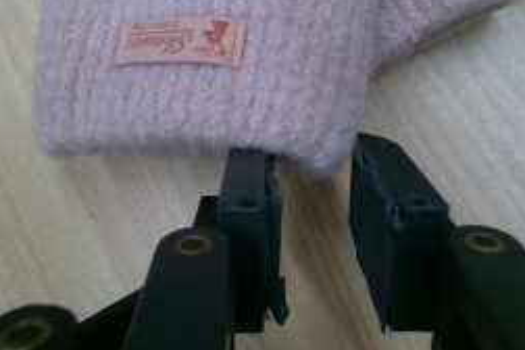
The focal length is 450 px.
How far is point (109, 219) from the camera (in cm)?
12.5
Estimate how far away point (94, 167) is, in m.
0.127
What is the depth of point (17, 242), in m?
0.127
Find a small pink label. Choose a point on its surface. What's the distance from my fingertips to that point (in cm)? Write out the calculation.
Where the fingertips would meet: at (308, 165), depth ≈ 11.2 cm
Small pink label: at (194, 40), depth ≈ 10.2 cm
Forward = object depth - fingertip depth = 10.2 - 11.2 = -1.0 cm
Right of the fingertips ≈ -2.6 cm
Down from the fingertips ≈ -2.9 cm
Distance = √(forward² + right² + down²) = √((-1.0)² + (-2.6)² + (-2.9)²) = 4.0 cm
